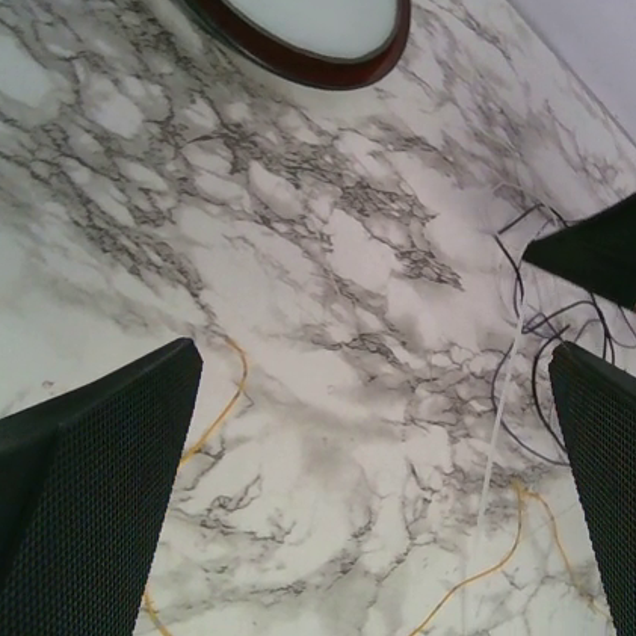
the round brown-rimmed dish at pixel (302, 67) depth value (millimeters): 329
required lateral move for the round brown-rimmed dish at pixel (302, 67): left
